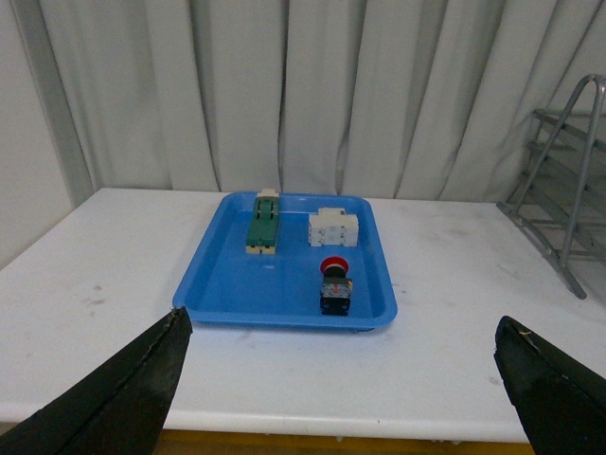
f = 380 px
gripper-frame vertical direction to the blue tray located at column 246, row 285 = Down.
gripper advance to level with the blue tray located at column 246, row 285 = 334mm.
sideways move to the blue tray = 85mm to the left.
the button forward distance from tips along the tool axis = 294mm.
